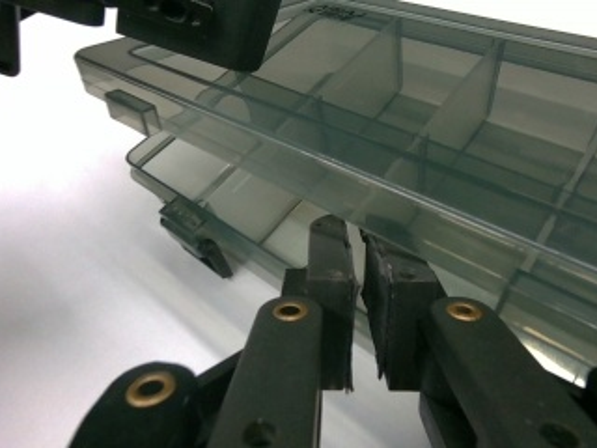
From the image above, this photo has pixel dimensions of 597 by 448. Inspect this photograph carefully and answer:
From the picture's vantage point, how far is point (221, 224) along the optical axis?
0.138 m

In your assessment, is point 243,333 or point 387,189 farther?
point 243,333

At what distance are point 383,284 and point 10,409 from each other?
0.161 m

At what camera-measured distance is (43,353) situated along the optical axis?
0.559 ft

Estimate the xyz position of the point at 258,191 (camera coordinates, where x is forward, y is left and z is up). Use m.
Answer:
(0.163, 0.016, 0.013)

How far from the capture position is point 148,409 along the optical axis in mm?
54

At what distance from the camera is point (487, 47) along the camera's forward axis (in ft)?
0.542

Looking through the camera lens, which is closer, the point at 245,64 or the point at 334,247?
the point at 334,247

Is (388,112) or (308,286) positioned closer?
(308,286)

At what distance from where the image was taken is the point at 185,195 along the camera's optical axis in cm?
14.7

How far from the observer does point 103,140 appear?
0.818ft

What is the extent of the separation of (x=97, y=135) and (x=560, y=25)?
282 millimetres

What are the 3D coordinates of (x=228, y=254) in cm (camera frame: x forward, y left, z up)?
(16.3, 2.8, -1.2)

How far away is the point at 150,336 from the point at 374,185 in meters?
0.118

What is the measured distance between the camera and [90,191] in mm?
224

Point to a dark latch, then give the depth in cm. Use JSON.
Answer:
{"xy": [194, 239], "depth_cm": 15.0}

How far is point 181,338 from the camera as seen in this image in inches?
6.33

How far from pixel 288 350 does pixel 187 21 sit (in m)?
0.086
